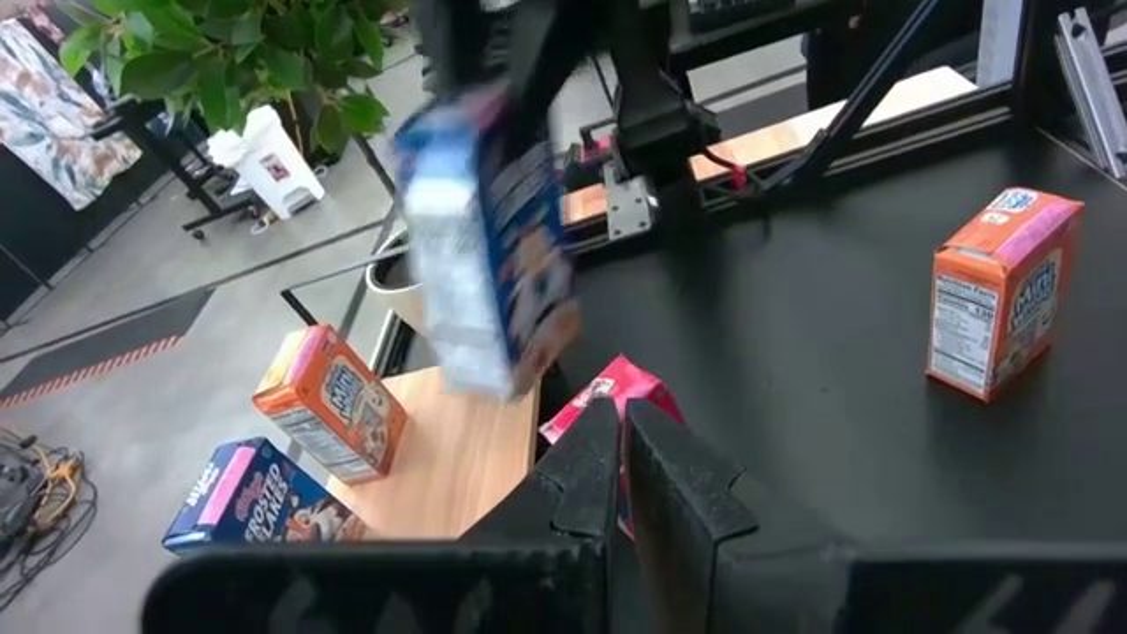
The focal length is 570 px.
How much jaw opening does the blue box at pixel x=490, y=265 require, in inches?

Probably around 3 in.

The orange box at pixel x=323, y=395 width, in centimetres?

Approximately 8 cm.

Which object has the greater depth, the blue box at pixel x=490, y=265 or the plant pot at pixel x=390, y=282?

The more distant is the plant pot.

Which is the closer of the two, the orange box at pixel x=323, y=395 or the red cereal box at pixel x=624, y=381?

The red cereal box, by the look of it.

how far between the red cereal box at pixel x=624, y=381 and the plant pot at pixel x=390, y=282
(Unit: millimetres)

~300 mm

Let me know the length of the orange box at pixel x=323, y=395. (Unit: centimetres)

Probably 13 cm.

